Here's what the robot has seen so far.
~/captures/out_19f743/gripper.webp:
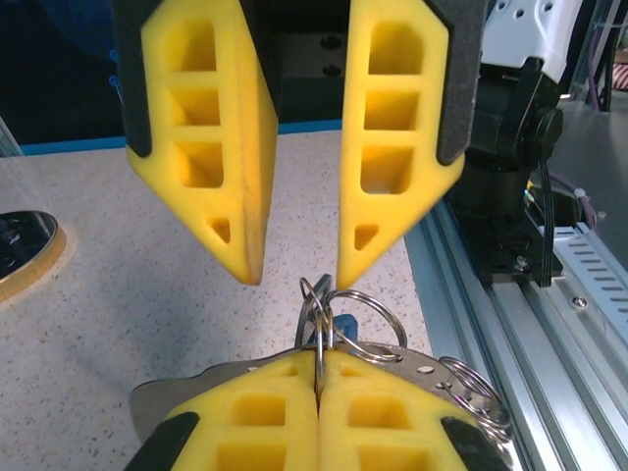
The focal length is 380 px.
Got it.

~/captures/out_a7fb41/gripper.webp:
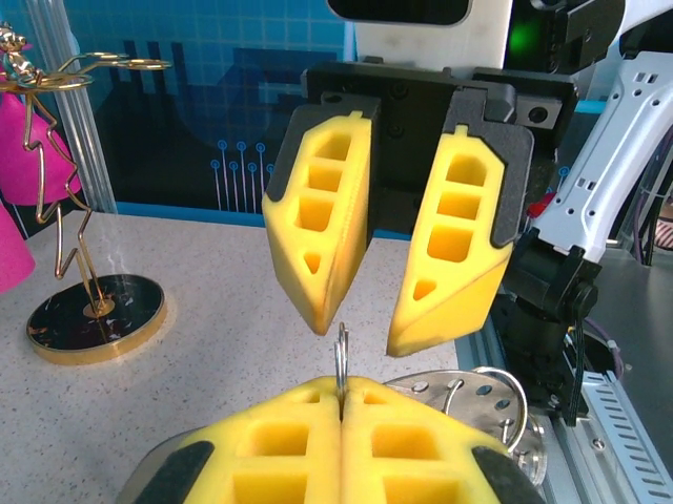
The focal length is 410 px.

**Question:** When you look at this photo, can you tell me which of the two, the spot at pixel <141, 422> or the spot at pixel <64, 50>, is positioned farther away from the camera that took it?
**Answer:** spot at pixel <64, 50>

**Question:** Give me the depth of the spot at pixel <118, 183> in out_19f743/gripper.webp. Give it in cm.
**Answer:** 53.7

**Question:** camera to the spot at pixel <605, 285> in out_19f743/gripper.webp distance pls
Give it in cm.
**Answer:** 31.2

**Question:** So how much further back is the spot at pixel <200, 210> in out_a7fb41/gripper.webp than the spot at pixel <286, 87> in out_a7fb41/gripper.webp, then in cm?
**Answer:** 13.6

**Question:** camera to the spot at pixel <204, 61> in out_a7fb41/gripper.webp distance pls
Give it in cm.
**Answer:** 69.2

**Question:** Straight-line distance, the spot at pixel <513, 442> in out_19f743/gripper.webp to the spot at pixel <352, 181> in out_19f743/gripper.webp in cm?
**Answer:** 23.6

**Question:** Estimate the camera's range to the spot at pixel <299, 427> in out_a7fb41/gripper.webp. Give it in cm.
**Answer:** 7.1

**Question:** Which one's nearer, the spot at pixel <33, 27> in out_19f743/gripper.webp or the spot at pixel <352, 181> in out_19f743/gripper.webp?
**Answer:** spot at pixel <352, 181> in out_19f743/gripper.webp

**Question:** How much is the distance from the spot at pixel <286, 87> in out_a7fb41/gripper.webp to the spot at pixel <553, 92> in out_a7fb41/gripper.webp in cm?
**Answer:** 62.5

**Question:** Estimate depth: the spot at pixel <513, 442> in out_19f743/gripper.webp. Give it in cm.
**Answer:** 23.2

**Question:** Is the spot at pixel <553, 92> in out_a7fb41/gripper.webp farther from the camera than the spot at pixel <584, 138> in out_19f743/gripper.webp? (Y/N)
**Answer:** N

